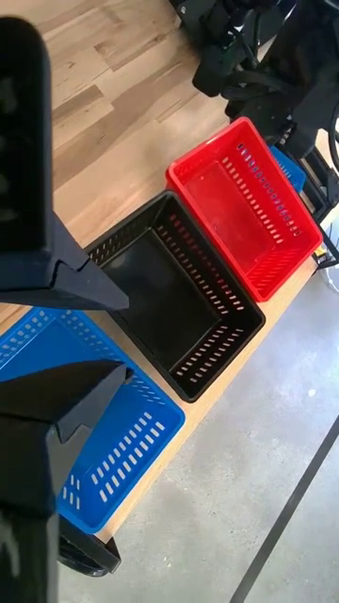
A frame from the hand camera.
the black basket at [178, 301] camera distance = 32.2 cm.
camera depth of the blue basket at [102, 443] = 28.7 cm.
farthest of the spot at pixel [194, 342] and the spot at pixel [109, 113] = The spot at pixel [109, 113].
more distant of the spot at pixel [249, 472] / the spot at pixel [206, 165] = The spot at pixel [249, 472].
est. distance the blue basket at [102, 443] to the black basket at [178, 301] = 15.6 cm.
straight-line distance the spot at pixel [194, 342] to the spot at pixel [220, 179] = 18.9 cm.
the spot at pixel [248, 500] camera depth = 150.4 cm.
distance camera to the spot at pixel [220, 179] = 35.0 cm.
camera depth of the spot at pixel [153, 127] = 49.2 cm.
